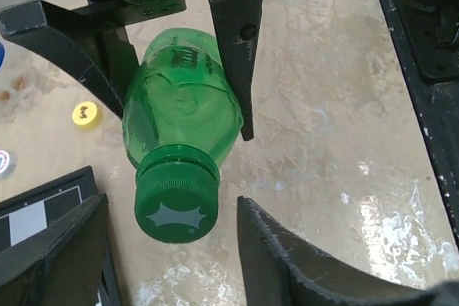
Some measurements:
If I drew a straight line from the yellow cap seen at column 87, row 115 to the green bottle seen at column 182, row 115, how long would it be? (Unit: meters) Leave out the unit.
0.265
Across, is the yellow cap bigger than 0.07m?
No.
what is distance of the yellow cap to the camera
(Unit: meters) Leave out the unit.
0.405
